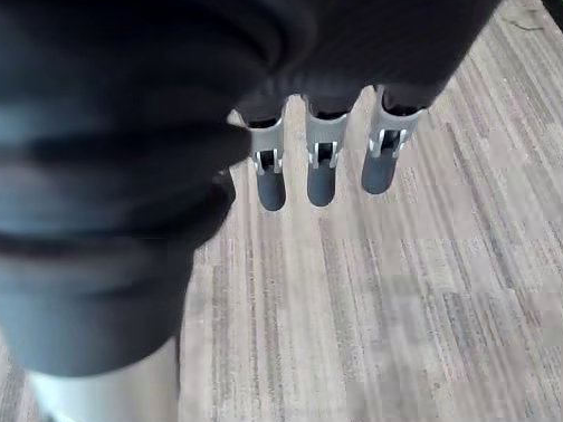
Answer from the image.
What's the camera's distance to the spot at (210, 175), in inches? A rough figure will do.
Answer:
It's roughly 3in from the lens.
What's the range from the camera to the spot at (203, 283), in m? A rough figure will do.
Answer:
Looks like 0.51m.
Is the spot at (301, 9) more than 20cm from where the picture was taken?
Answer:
no
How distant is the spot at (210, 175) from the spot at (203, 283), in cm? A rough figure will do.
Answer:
My estimate is 47cm.
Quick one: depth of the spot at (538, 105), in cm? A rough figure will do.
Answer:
The spot at (538, 105) sits about 67cm away.
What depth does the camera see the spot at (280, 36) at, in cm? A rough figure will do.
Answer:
It's roughly 7cm from the lens.
